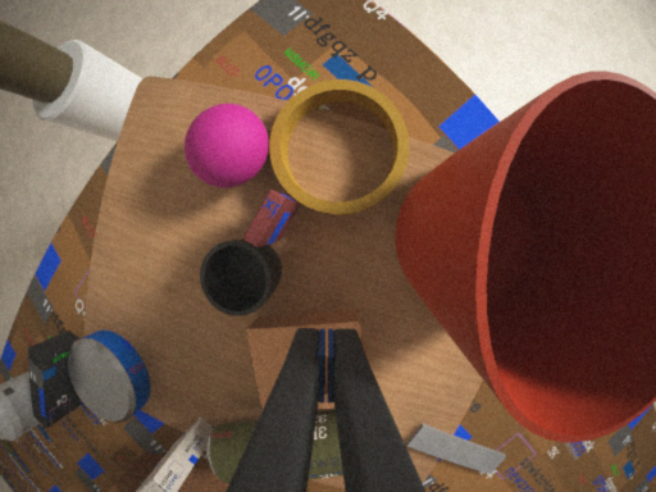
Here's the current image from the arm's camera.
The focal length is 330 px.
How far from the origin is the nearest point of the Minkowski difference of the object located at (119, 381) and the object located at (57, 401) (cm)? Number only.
0.7
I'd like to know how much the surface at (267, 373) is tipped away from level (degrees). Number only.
0
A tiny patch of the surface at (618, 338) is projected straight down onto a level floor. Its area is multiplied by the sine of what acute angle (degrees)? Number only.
0
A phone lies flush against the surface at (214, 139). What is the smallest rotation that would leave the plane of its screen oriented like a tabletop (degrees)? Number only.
8
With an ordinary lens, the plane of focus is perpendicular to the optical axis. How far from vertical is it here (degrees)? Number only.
84
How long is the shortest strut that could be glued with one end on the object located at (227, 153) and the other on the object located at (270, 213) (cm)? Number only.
2.3
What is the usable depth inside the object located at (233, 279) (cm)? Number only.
3.5
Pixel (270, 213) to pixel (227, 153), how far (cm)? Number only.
4.7
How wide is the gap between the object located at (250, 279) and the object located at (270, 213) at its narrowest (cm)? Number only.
0.5
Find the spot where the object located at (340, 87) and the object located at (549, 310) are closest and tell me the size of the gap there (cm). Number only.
1.1
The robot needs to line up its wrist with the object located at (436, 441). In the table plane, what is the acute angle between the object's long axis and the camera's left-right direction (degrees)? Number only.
29
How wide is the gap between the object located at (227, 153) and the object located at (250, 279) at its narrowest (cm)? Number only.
3.5
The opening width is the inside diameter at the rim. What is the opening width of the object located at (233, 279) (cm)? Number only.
4.1
